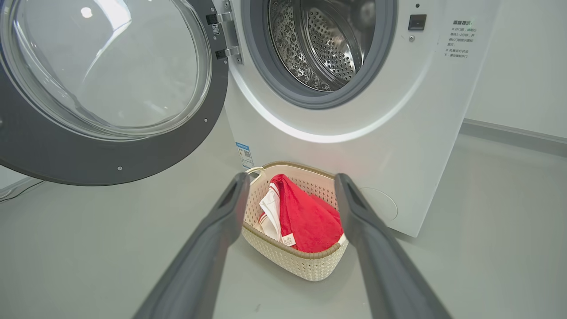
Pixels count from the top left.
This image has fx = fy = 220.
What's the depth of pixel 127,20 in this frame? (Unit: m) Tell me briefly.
Along the camera's viewing axis, pixel 127,20 is 0.362 metres out.
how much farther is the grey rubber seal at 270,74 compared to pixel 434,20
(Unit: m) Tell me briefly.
The depth of the grey rubber seal at 270,74 exceeds that of pixel 434,20 by 0.220 metres.
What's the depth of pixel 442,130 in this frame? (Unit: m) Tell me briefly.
Pixel 442,130 is at a depth of 0.347 metres.
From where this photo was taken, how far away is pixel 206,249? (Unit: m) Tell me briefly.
Pixel 206,249 is at a depth of 0.072 metres.
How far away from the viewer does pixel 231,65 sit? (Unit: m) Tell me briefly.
In this image, the depth of pixel 231,65 is roughly 0.547 metres.
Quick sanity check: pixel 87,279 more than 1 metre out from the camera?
No
